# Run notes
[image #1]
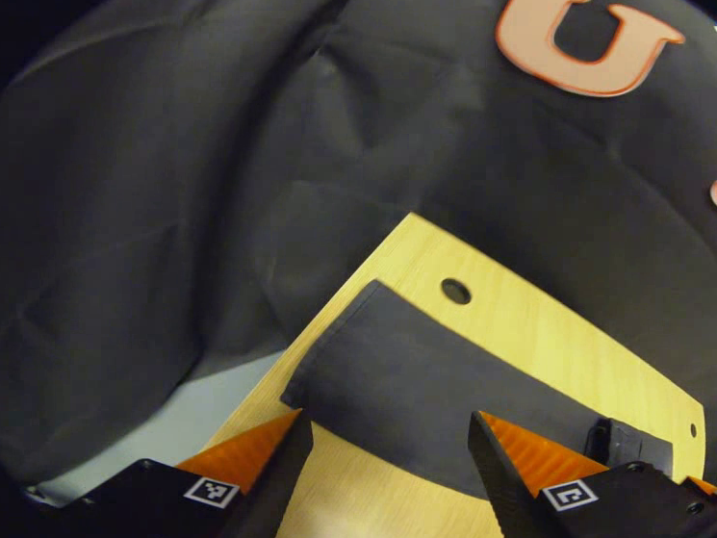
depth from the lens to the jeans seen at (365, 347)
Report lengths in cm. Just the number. 37.2
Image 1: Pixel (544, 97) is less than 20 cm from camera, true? no
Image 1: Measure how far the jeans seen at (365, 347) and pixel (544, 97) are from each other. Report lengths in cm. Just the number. 53.0
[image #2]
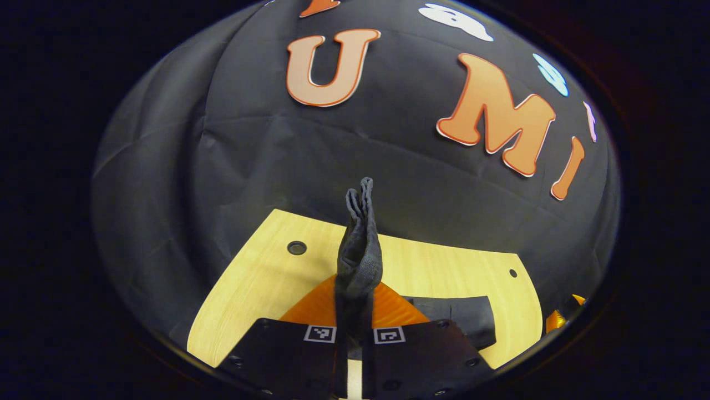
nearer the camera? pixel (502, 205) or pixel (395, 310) pixel (395, 310)
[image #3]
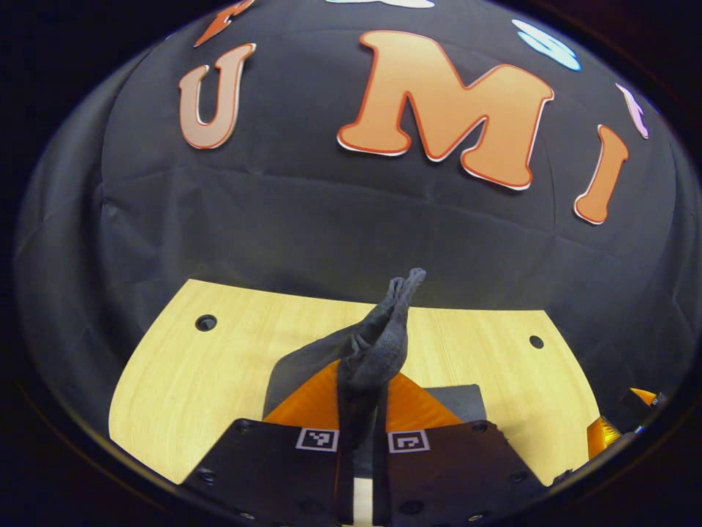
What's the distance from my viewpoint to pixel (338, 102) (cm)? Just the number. 31.6
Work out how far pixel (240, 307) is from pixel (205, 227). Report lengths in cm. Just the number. 24.4
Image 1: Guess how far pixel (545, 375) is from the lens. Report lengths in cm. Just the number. 41.2
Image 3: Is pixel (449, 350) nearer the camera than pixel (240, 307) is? yes
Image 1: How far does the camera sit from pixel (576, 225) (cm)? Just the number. 45.7
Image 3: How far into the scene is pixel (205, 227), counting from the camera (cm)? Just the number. 49.9
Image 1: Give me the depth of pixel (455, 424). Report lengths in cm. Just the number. 31.8
